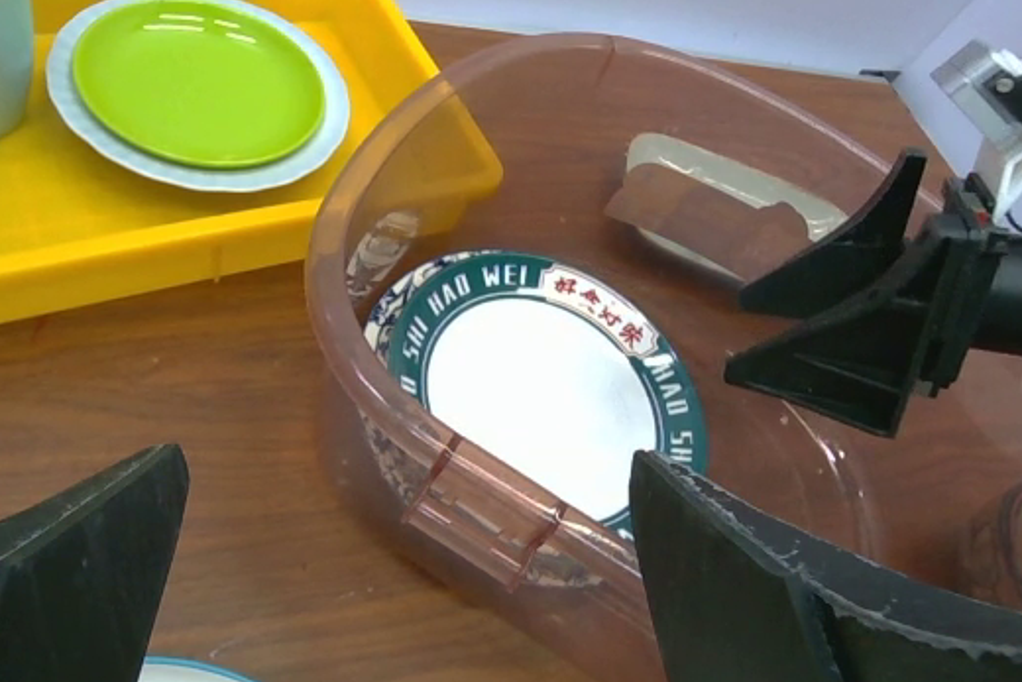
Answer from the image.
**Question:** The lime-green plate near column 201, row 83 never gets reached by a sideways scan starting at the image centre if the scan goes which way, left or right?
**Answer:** right

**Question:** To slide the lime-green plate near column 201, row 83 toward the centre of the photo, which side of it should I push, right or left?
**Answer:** left

